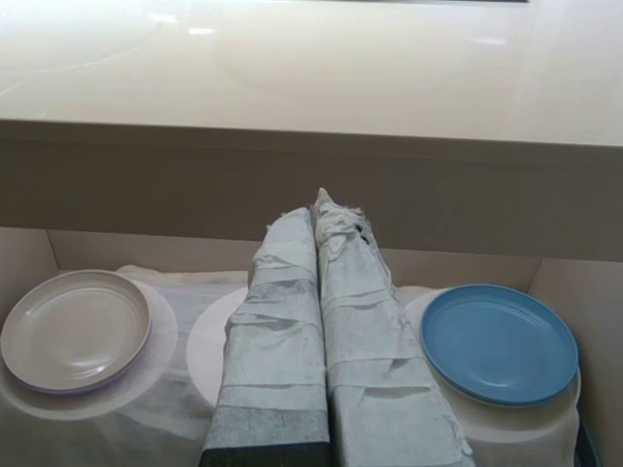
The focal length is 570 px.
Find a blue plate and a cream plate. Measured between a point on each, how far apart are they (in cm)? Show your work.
Blue plate: at (498, 343), depth: about 74.0 cm
Cream plate: at (74, 332), depth: about 75.1 cm
Difference across the image: about 55.7 cm
Depth difference = 75.1 - 74.0 = 1.1 cm
Distance = sqrt(difference across the image^2 + depth difference^2) = sqrt(55.7^2 + 1.1^2) = 55.7 cm
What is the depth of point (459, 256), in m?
0.846
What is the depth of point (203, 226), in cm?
41.8
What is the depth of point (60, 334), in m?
0.749
